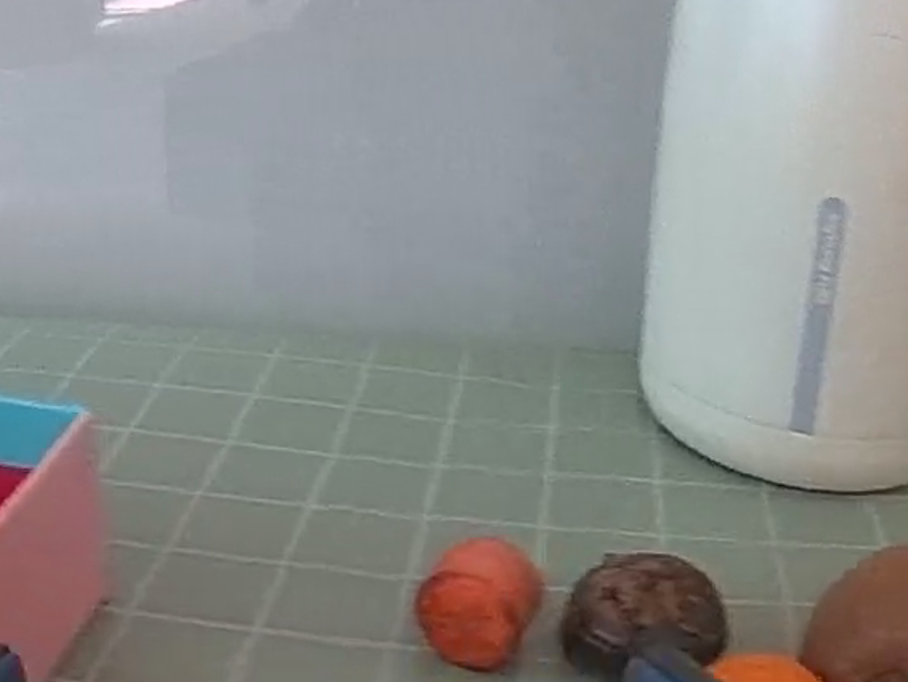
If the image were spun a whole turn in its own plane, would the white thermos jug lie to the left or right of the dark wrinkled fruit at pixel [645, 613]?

Right

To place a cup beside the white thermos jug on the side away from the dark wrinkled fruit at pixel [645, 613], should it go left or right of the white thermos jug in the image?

Right

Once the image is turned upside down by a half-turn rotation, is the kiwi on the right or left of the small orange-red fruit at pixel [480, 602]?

Left

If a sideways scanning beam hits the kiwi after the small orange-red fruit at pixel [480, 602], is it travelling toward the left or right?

Right

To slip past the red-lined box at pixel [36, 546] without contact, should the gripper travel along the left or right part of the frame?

Right

